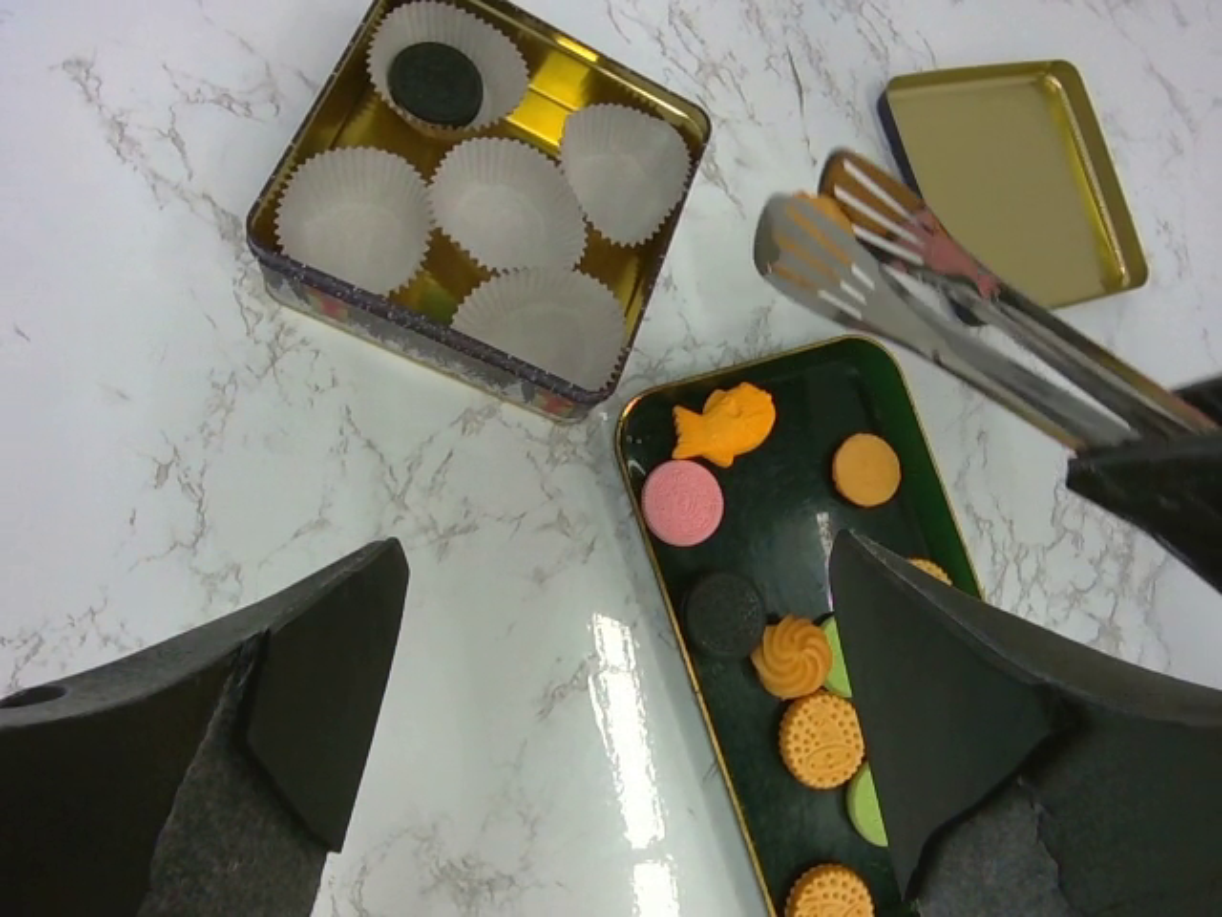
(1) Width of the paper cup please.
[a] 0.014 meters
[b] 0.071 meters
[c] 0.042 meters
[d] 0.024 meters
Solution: b
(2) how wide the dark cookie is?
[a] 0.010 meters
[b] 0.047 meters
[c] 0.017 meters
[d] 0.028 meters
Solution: b
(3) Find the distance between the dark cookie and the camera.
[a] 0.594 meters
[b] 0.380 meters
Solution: b
